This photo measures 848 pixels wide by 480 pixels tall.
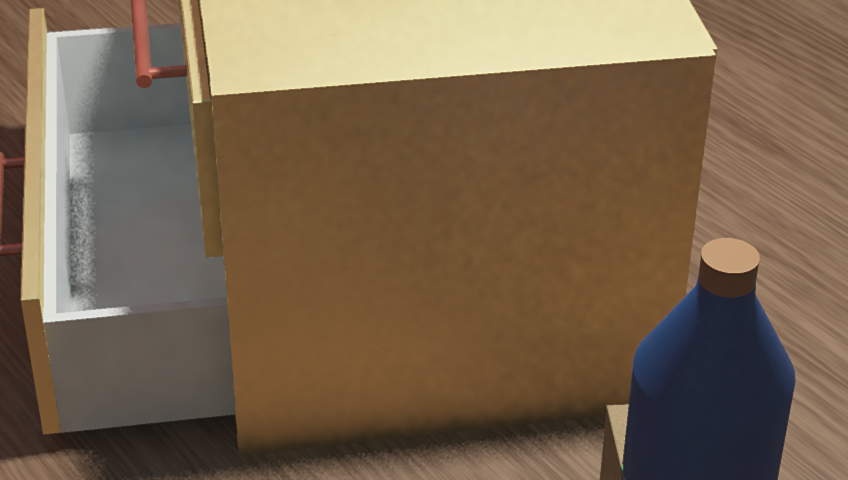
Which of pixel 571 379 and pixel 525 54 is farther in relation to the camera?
pixel 571 379

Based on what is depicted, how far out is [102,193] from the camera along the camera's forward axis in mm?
1446

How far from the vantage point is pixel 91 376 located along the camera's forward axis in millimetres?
1195

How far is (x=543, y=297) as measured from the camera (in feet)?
3.891

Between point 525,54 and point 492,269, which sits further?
point 492,269

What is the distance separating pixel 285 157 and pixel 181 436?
0.863 feet

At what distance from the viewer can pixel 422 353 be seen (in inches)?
47.17

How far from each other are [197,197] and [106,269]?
0.115 metres

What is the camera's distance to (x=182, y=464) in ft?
4.001

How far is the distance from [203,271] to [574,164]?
14.49 inches

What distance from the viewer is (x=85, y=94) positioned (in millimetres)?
1495

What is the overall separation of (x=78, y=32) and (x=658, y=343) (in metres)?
0.709

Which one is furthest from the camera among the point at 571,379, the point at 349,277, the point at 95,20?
the point at 95,20

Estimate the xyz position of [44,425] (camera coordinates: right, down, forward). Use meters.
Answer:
(-0.263, 0.129, 1.212)

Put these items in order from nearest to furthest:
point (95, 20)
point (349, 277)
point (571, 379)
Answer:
point (349, 277) → point (571, 379) → point (95, 20)

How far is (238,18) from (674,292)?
0.351 meters

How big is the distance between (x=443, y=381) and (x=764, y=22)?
2.207 feet

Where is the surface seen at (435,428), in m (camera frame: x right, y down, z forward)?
(0.008, 0.134, 1.243)

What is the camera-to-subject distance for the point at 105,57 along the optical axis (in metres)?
1.477

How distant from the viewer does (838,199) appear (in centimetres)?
148.0

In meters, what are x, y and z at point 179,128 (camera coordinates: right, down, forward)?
(-0.213, -0.097, 1.525)

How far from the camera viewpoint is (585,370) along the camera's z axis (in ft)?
4.045
